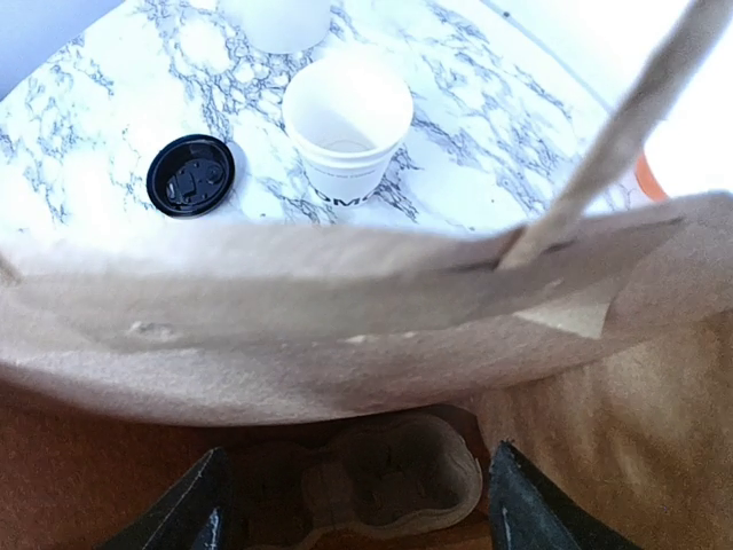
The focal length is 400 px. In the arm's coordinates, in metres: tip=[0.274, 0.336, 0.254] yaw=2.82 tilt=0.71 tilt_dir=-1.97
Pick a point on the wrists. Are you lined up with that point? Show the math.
Wrists: pixel (172, 515)
Going straight down, the gripper lands at: (341, 401)
Error right in the image ≈ -0.039 m
Error up in the image ≈ -0.003 m
Image right, in the arm's axes = (cos(yaw), sin(yaw)) = (cos(2.82), sin(2.82)) = (-0.949, 0.316)
Image up, in the arm's axes = (-sin(yaw), cos(yaw)) = (-0.316, -0.949)
Move = error right × image right + error up × image up = -0.039 × (-0.949, 0.316) + (-0.003) × (-0.316, -0.949) = (0.038, -0.009) m
New position = tip + move = (0.274, 0.336) + (0.038, -0.009) = (0.312, 0.327) m
Length of the move = √(0.038² + (-0.009)²) = 0.039 m
Lined up (within 0.02 m)? 0.039 ≥ 0.02, so no
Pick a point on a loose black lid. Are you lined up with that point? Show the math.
Loose black lid: pixel (190, 175)
Going straight down, the gripper lands at: (341, 401)
Error right in the image ≈ -0.150 m
Error up in the image ≈ 0.210 m
Image right, in the arm's axes = (cos(yaw), sin(yaw)) = (cos(2.82), sin(2.82)) = (-0.949, 0.316)
Image up, in the arm's axes = (-sin(yaw), cos(yaw)) = (-0.316, -0.949)
Move = error right × image right + error up × image up = -0.150 × (-0.949, 0.316) + 0.210 × (-0.316, -0.949) = (0.076, -0.247) m
New position = tip + move = (0.274, 0.336) + (0.076, -0.247) = (0.350, 0.089) m
Length of the move = √(0.076² + (-0.247)²) = 0.258 m
Lined up (within 0.02 m)? 0.258 ≥ 0.02, so no
